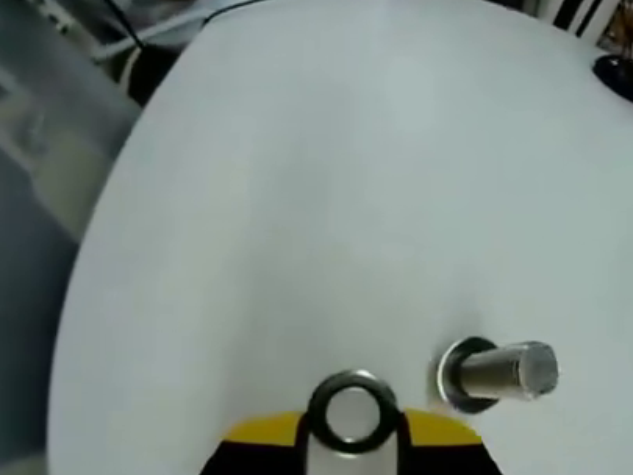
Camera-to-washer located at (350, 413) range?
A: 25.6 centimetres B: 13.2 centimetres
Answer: B
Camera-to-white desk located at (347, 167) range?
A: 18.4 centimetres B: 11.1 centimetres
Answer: A
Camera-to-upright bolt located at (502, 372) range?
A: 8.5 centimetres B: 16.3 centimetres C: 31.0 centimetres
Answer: A
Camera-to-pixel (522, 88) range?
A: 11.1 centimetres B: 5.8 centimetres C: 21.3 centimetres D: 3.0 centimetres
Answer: C
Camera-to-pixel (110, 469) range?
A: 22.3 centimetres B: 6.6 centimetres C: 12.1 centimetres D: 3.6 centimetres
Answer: C
